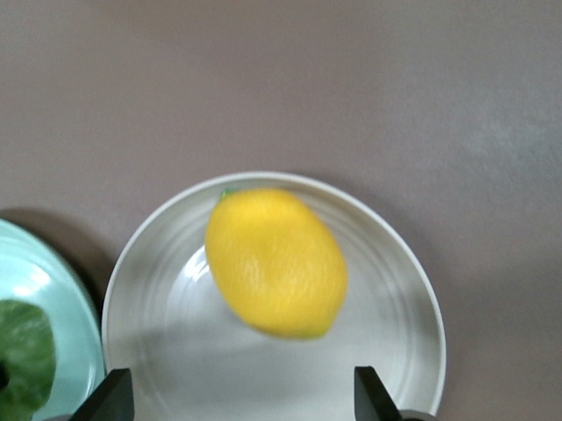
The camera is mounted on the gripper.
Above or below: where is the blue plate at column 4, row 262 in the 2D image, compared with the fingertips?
Above.
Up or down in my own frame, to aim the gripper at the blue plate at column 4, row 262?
Up.
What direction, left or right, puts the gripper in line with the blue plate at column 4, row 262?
Left.
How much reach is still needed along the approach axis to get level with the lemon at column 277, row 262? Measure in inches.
0.5 in.
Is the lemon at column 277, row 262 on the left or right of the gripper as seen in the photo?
Right.
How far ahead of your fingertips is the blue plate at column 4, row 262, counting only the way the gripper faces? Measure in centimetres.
9.6 cm.
